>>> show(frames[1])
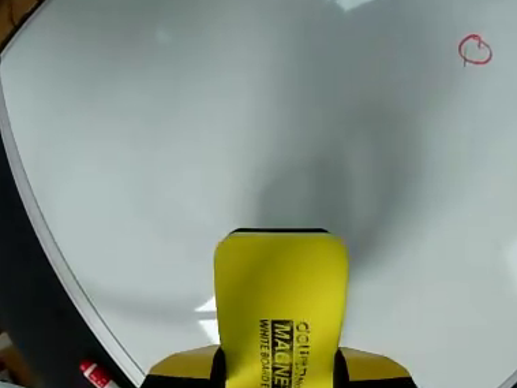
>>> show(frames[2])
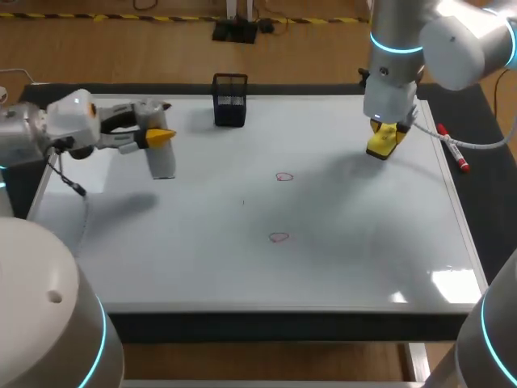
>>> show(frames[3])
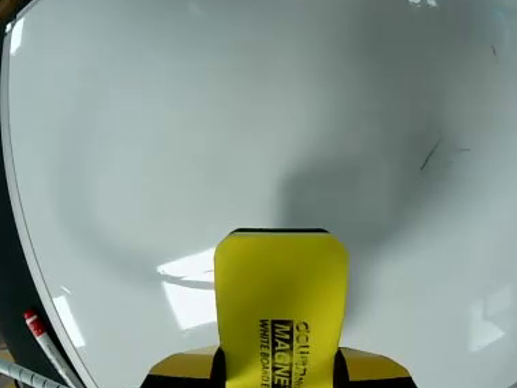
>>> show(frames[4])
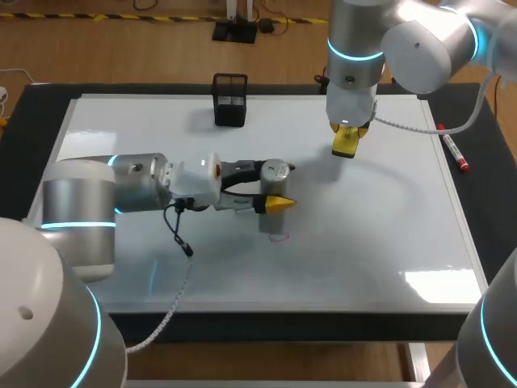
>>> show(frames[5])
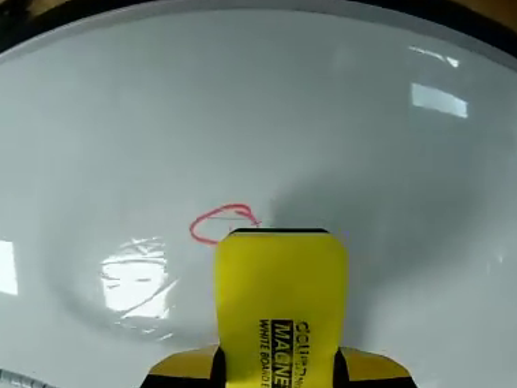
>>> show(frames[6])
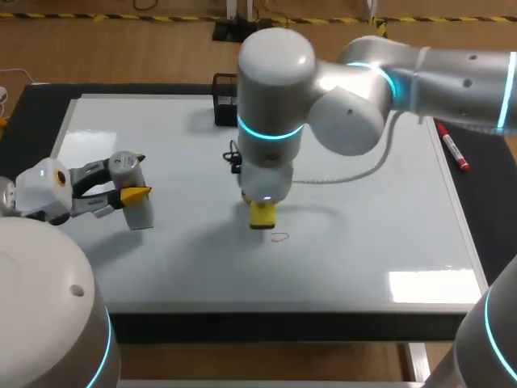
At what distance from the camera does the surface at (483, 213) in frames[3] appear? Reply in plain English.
Depth: 0.165 m.
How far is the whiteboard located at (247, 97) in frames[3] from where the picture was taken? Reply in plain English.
0.180 m.
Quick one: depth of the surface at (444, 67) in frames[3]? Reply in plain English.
The surface at (444, 67) in frames[3] sits about 0.164 m away.
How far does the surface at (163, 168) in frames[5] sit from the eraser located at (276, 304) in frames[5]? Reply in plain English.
Around 0.110 m, point to point.
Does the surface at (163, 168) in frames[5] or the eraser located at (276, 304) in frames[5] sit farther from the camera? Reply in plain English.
It's the surface at (163, 168) in frames[5].
